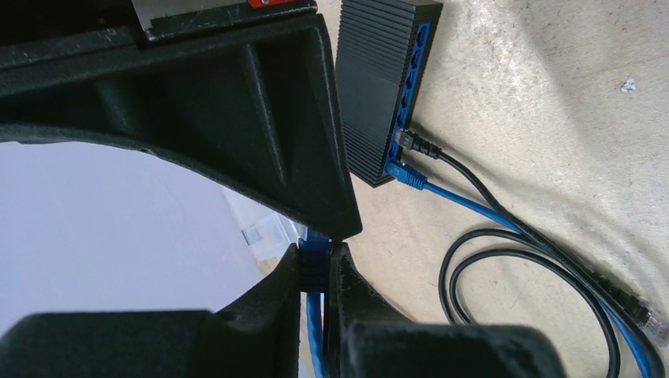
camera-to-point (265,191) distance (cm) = 11.1
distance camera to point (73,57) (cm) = 7.5
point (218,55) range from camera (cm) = 9.3
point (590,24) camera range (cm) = 16.6
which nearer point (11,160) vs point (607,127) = point (607,127)
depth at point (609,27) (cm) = 16.1
